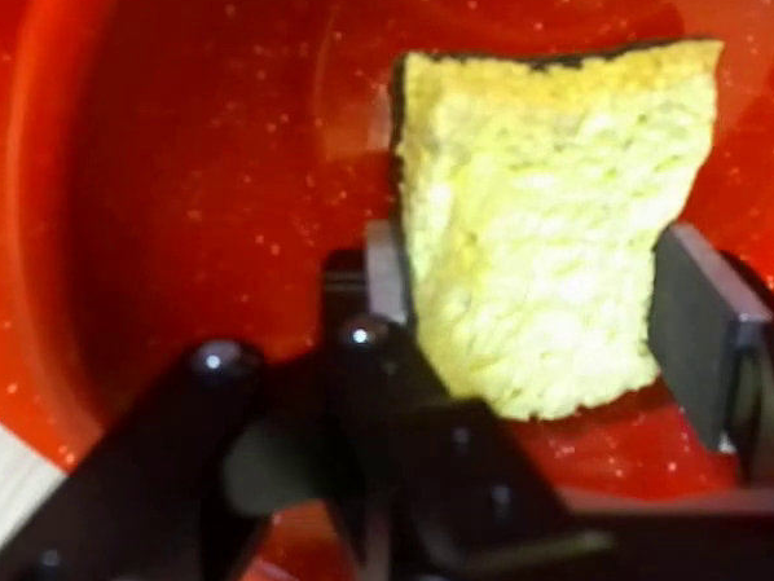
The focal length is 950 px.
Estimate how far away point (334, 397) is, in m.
0.119
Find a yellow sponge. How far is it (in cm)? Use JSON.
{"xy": [550, 146], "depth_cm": 15.5}
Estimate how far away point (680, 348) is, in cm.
15.4
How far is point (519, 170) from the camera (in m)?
0.155
